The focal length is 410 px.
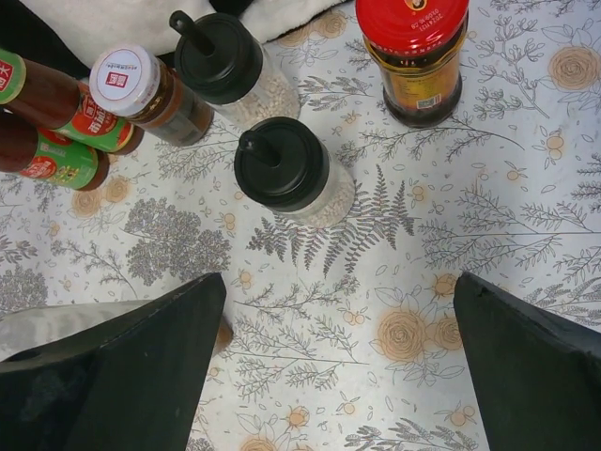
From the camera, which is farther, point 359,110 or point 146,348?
point 359,110

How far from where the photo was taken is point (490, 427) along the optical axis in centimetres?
10.9

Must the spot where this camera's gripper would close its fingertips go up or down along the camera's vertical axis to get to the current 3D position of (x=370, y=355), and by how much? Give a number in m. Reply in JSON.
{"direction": "down", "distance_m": 0.091}

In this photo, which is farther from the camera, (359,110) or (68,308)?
(359,110)

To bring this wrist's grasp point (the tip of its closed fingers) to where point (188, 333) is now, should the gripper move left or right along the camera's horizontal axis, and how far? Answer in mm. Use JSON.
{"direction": "left", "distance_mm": 45}

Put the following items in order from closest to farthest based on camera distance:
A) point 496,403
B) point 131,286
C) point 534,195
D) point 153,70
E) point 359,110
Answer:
point 496,403 → point 534,195 → point 153,70 → point 359,110 → point 131,286

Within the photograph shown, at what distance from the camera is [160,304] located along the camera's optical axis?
0.369 feet

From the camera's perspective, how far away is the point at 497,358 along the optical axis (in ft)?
0.34

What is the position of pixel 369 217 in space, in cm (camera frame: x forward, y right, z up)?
(35.7, 6.2, 0.7)

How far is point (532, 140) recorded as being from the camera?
1.044 feet

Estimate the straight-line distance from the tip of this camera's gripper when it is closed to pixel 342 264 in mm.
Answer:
213

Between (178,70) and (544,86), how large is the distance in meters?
0.29

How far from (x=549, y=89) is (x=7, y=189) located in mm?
588

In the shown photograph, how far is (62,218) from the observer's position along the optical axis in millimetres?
476

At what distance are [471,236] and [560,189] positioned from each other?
3.08 inches

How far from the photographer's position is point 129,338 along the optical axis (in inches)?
3.54

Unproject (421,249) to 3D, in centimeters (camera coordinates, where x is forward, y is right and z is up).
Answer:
(33.7, 10.3, -2.0)

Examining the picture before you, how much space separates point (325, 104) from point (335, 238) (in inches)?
5.03

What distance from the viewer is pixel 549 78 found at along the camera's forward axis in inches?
12.59

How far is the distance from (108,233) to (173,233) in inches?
3.18

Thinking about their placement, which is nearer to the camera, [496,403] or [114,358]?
[114,358]

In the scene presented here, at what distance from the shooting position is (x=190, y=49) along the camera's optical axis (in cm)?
30.6

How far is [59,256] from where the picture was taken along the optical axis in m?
0.47

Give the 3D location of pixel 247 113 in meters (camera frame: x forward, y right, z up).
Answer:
(0.341, -0.043, 0.092)

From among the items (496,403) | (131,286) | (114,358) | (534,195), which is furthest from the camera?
(131,286)

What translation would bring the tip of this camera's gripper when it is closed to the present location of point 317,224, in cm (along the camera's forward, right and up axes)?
(19.8, 0.2, 2.1)

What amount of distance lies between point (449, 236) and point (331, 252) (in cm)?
10.4
